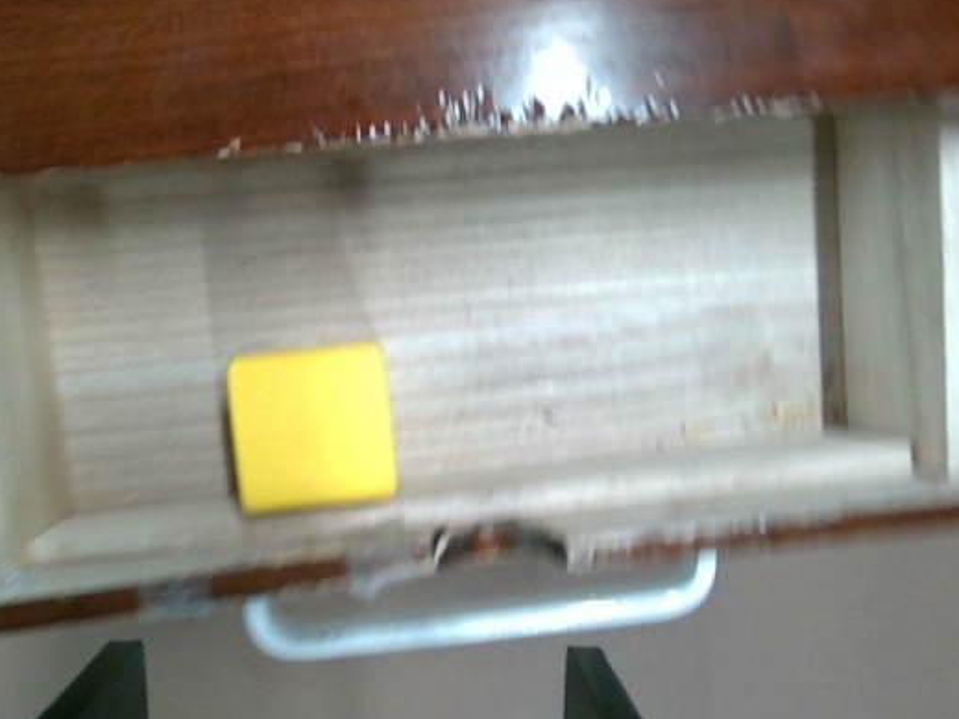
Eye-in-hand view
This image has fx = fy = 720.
1. Planning a pinch grasp: is the yellow block narrower than the 2cm finger gap?
No
2. Checking: how far is the yellow block from my camera right now in cm? Roughly is fine.
22cm
3. I'd like the distance from the camera to the handle. (in cm) Roughly is fine.
25cm
4. Can you tell how far the drawer is from the camera in cm? Roughly is fine.
27cm
